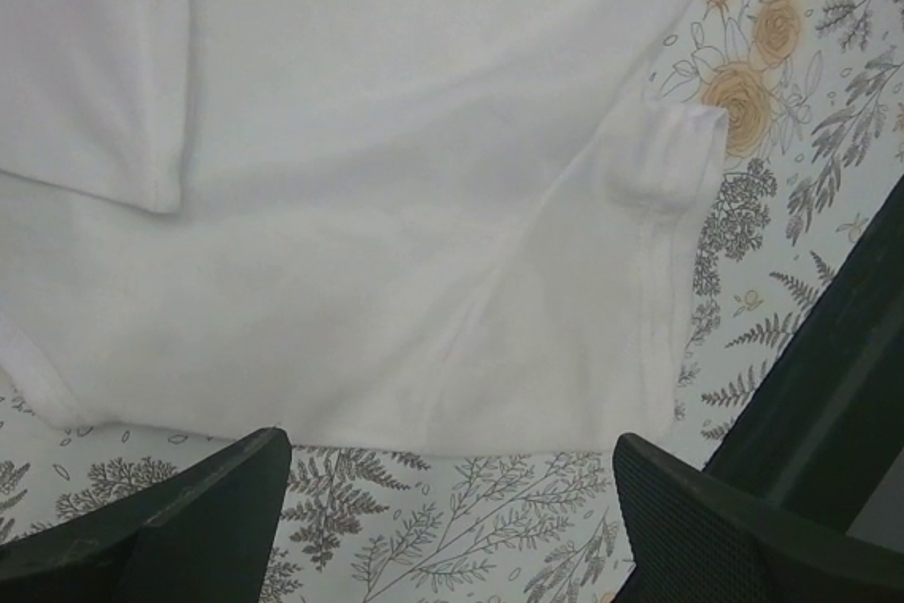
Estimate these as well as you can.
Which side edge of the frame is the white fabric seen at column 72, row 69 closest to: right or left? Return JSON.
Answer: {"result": "left"}
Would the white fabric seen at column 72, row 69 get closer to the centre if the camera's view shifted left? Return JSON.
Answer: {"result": "yes"}
